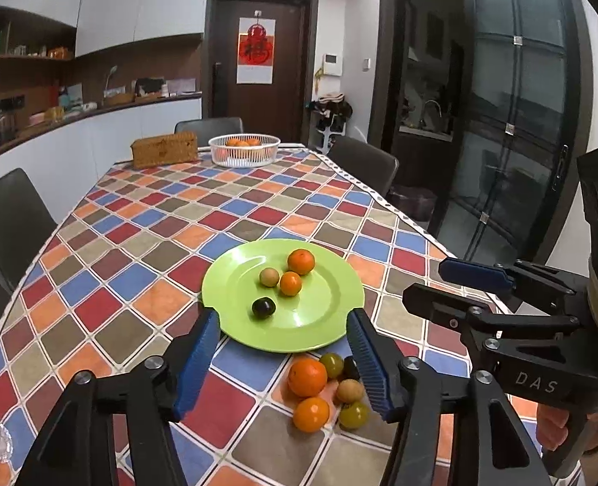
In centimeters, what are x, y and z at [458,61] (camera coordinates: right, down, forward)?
(180.1, -200.2, 195.3)

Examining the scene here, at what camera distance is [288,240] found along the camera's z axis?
0.44 metres

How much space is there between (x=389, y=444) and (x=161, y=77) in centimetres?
235.9

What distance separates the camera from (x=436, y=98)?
236.1 cm

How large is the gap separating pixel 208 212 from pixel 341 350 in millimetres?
407

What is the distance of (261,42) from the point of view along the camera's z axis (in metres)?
1.83

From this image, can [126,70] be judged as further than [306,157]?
Yes

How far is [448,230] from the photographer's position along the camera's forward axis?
141.5 cm

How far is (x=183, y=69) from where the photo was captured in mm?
1594

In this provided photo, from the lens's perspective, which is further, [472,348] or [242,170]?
[242,170]

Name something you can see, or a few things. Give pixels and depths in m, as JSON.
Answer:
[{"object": "green plate", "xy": [320, 327], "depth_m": 0.300}, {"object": "white basket", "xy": [245, 151], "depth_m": 0.818}, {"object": "dark plum", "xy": [264, 308], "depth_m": 0.302}, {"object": "wicker box", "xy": [164, 151], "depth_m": 0.808}, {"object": "tan fruit", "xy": [269, 277], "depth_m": 0.351}]

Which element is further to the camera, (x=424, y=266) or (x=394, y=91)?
(x=394, y=91)

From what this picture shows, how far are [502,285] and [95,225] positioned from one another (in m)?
0.69

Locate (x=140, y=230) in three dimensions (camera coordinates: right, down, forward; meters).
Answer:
(-0.324, -0.027, 0.464)

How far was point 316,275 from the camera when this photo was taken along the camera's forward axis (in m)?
0.39

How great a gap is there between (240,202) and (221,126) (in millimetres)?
822

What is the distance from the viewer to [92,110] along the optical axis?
4.251ft

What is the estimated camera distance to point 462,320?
0.11m
